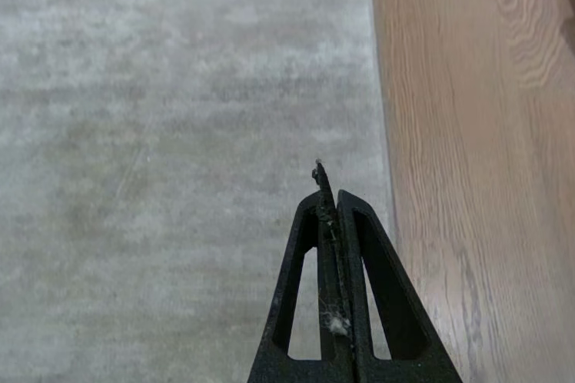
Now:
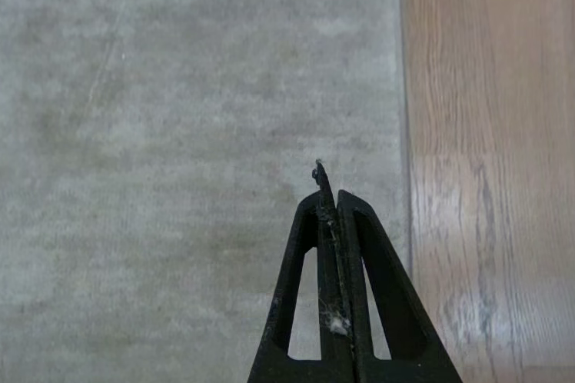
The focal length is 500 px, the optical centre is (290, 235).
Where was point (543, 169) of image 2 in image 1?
[518, 252]
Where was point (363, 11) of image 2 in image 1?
[353, 123]
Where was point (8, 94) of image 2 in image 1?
[47, 190]
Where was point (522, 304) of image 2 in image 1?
[510, 374]
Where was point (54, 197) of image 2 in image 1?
[79, 278]
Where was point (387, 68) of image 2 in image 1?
[375, 169]
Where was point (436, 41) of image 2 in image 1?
[416, 147]
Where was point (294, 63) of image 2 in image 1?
[295, 165]
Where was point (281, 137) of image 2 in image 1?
[284, 225]
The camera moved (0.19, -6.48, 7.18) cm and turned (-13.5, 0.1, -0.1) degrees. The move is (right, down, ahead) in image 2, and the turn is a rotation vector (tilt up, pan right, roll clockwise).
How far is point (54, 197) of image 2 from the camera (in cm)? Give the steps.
Same point in image 1: (79, 278)
Lens distortion: small
Without the rotation = (79, 278) rotated by (13.5, -0.1, 0.1) degrees = (76, 159)
Disparity in y = 159 − 197 = -38 px
Pixels from centre = 159 − 235 = -76 px
Depth = (focal length × move down − pixels from centre × move ahead) ÷ disparity = (500 × (-6.48) − (-76) × 7.18) ÷ (-38) = (-3240 − (-545.68)) ÷ (-38) = -2694.32 ÷ (-38) = 70.9 cm
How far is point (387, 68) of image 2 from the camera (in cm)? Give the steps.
Same point in image 1: (375, 169)
Lens distortion: small
Without the rotation = (375, 169) rotated by (13.5, -0.1, 0.1) degrees = (380, 43)
Disparity in y = 43 − 68 = -25 px
Pixels from centre = 43 − 235 = -192 px
Depth = (focal length × move down − pixels from centre × move ahead) ÷ disparity = (500 × (-6.48) − (-192) × 7.18) ÷ (-25) = (-3240 − (-1378.56)) ÷ (-25) = -1861.44 ÷ (-25) = 74.5 cm
